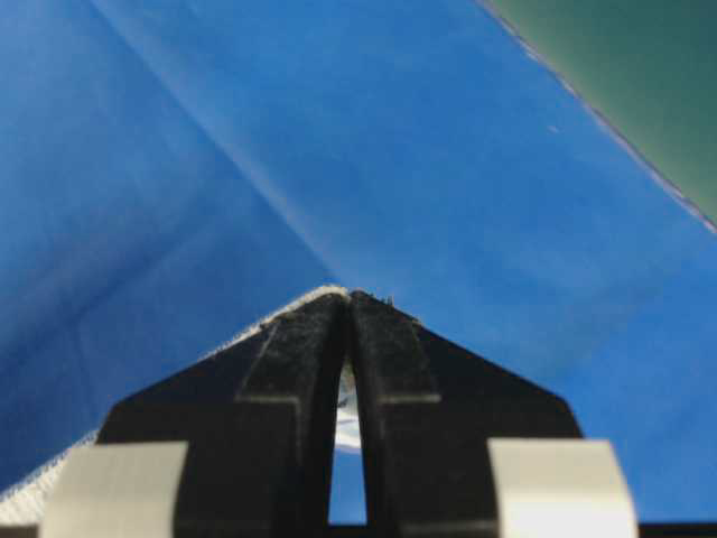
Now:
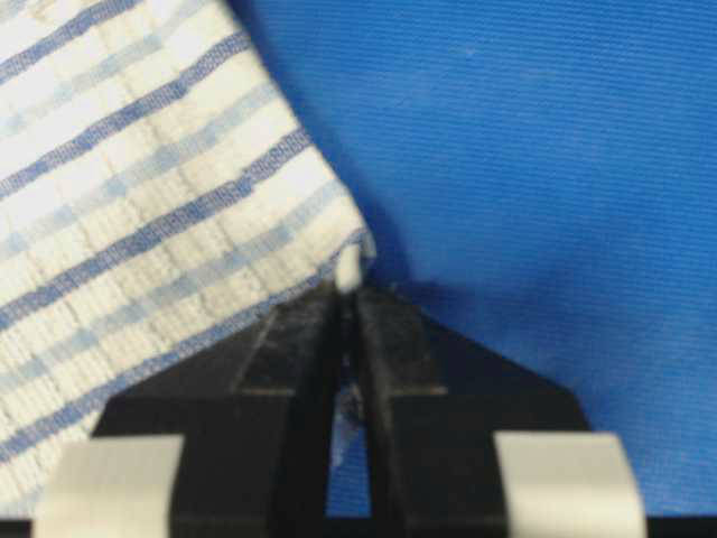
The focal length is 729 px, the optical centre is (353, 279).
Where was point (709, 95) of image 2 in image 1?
[396, 170]
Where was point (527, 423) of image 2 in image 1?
on the gripper
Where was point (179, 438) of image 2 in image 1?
on the gripper
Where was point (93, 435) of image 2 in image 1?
on the gripper
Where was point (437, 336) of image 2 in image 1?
on the gripper
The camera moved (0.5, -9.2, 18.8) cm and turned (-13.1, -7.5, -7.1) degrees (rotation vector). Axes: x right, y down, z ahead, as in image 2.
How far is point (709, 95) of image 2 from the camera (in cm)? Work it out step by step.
In image 1: (396, 170)
Lens distortion: small
With the camera's turn undone = (396, 170) rotated by (13.1, 7.5, 7.1) degrees = (524, 0)
Disparity in x = 524 − 709 = -185 px
Pixels from centre = 524 − 353 = 171 px
Depth = (focal length × move right − pixels from centre × move ahead) ÷ disparity = (729 × 0.5 − 171 × 18.8) ÷ (-185) = (364.5 − 3214.8) ÷ (-185) = -2850.3 ÷ (-185) = 15.4 cm
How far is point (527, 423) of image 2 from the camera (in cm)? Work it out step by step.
In image 1: it moves with the camera, so can't triangulate
Depth by eye ≈ 8.8 cm
